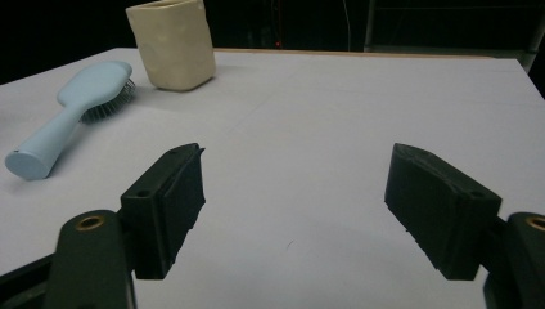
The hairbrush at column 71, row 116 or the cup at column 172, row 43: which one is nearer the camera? Comparing the hairbrush at column 71, row 116 and the cup at column 172, row 43, the smaller distance from the camera belongs to the hairbrush.
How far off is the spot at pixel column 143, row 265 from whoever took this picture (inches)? From where the picture was taken, the spot at pixel column 143, row 265 is about 2.8 in away.
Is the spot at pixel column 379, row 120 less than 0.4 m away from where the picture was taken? Yes.
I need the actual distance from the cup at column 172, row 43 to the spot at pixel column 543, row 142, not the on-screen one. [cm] The distance of the cup at column 172, row 43 from the spot at pixel column 543, row 142 is about 38.5 cm.
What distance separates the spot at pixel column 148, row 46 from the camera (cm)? The distance between the lens and the spot at pixel column 148, row 46 is 35.9 cm.
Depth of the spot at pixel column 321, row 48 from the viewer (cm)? From the lens, the spot at pixel column 321, row 48 is about 178.2 cm away.
